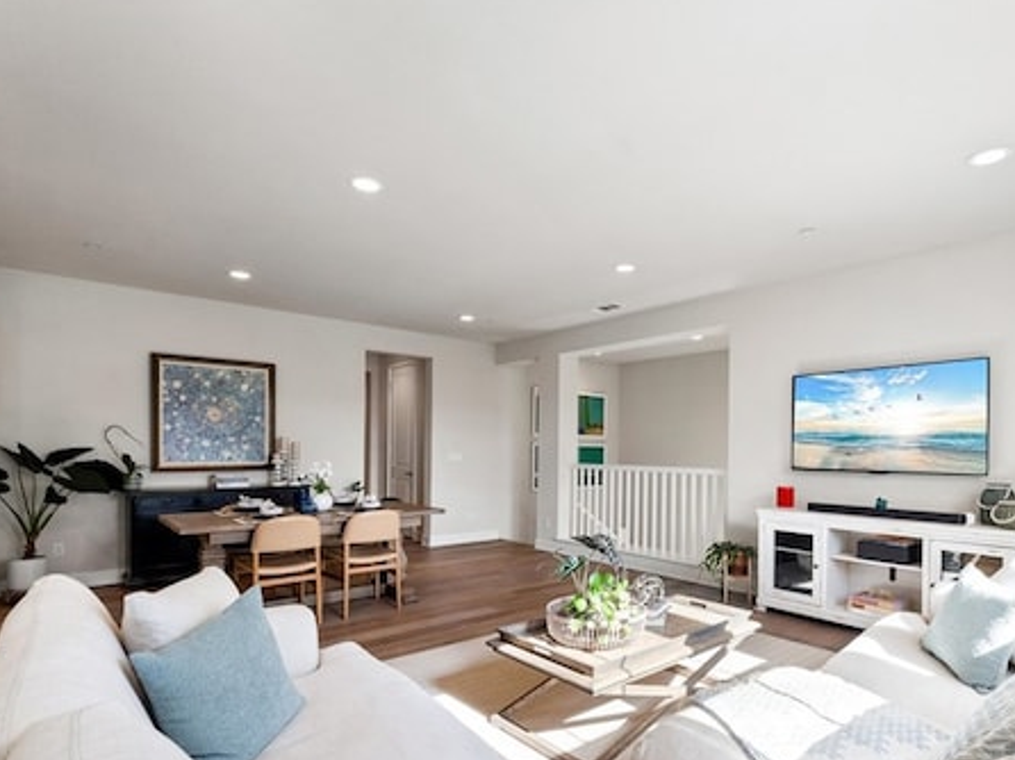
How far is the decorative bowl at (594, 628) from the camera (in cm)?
232.4
